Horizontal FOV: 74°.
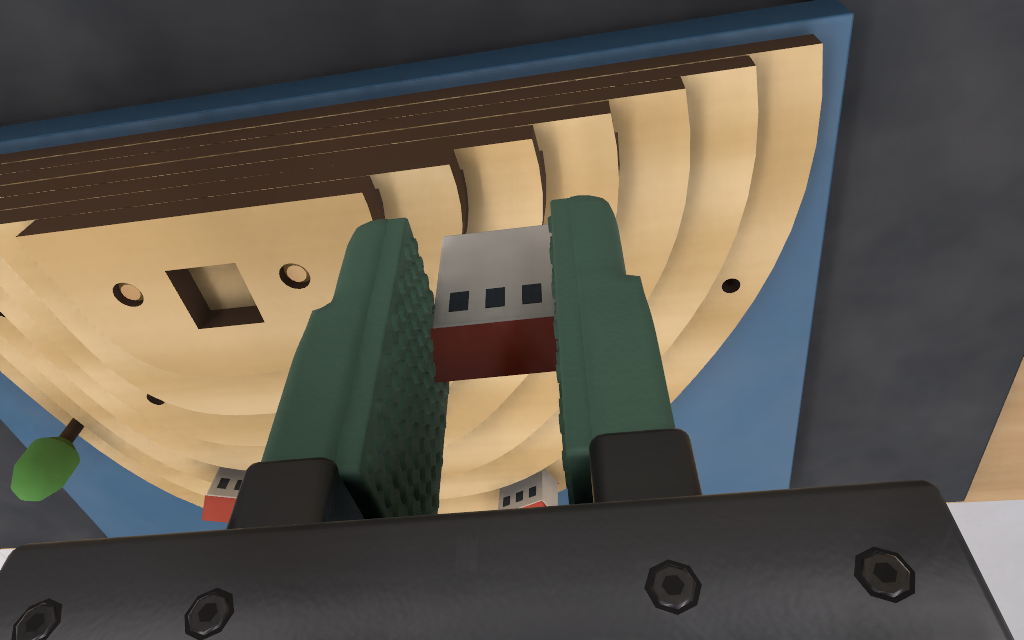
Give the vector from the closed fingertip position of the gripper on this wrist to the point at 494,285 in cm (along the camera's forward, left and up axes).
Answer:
(0.1, 0.0, 0.0)

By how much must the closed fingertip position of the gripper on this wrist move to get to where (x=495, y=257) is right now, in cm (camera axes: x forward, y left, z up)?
(0.7, 0.0, 0.6)

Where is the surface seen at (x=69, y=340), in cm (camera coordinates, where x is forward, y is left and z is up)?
(22.9, 14.9, -0.7)

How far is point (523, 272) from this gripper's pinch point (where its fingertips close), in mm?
7

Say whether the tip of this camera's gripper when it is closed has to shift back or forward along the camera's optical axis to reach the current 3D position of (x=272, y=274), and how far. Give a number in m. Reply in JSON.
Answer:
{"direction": "forward", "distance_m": 0.054}

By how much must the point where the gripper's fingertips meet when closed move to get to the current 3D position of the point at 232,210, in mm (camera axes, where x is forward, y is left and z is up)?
(42, 68, 21)

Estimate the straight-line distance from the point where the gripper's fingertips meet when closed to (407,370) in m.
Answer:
0.032

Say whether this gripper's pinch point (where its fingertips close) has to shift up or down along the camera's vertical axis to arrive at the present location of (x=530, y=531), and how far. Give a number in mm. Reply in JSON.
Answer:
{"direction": "down", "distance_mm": 27}

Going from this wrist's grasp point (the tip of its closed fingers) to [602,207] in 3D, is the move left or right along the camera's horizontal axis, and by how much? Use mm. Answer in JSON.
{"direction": "right", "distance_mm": 18}

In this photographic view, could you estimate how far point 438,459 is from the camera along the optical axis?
12.2 cm

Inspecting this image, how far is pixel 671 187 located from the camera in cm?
20.2

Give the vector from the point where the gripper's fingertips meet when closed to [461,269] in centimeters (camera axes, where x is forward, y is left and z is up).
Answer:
(0.6, 0.7, 0.4)

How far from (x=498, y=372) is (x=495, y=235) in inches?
1.29

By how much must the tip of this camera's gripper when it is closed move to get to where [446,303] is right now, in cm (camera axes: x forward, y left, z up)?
(-0.1, 0.9, -0.3)

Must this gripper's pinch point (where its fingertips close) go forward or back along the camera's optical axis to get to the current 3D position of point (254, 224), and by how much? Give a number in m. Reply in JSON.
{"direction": "forward", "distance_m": 0.044}

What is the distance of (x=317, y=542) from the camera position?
0.068 meters

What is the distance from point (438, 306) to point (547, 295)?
2.1 centimetres

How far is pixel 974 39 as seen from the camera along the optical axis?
0.710 ft

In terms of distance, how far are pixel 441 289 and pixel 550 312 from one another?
23mm

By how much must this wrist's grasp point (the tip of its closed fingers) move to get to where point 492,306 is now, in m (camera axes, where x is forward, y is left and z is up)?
(-0.004, 0.000, -0.004)
